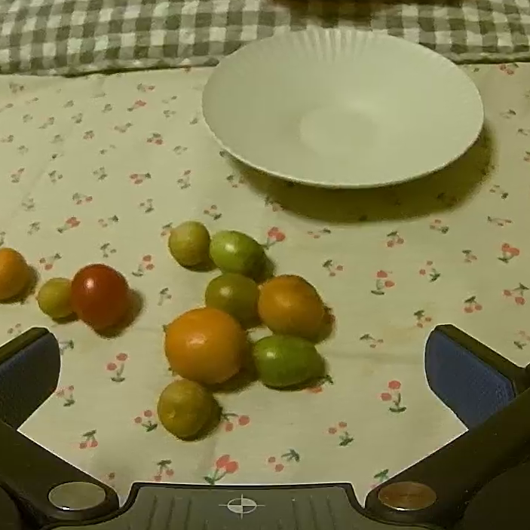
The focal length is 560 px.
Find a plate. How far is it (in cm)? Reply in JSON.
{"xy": [342, 108], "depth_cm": 45.5}
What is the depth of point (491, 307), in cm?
29.6
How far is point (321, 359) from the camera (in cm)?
28.0
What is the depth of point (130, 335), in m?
0.316
